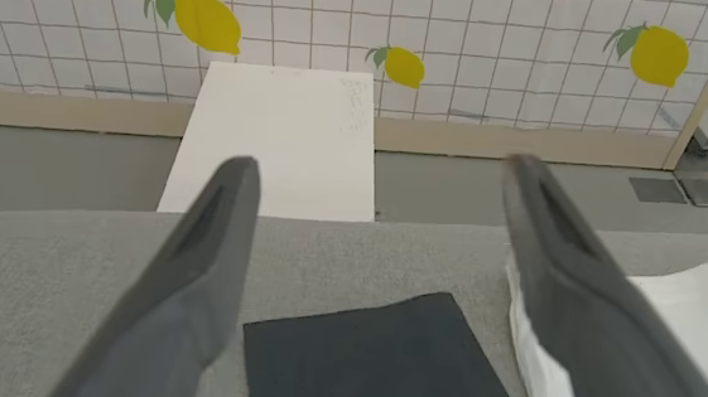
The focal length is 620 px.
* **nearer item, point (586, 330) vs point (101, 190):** point (586, 330)
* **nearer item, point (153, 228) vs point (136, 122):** point (153, 228)
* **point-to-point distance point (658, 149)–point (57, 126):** 83.5 cm
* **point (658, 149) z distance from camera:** 86.7 cm
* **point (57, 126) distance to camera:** 85.4 cm
